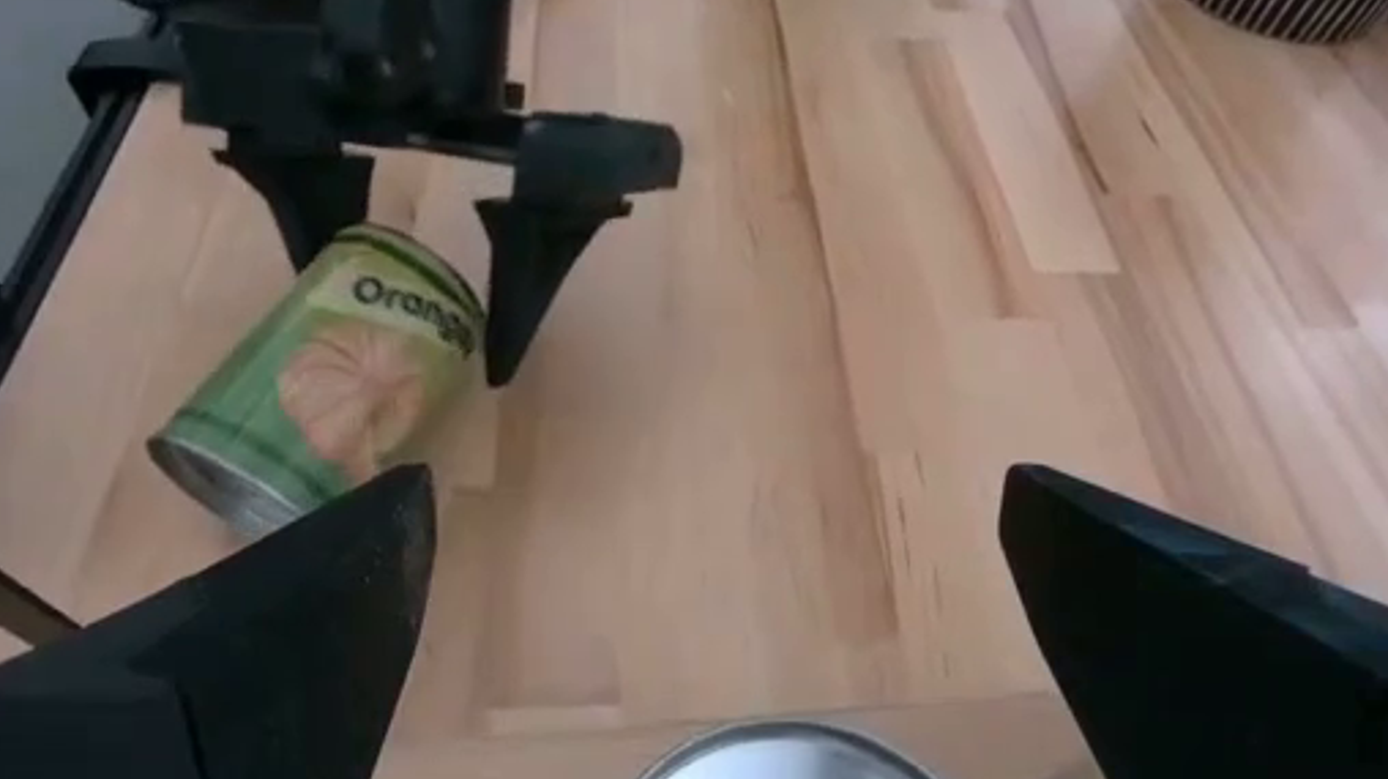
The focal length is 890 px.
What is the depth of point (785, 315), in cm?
37.6
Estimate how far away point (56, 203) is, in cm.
40.2
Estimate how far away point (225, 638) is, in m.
0.064
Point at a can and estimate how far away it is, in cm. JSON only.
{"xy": [312, 411], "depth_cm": 26.6}
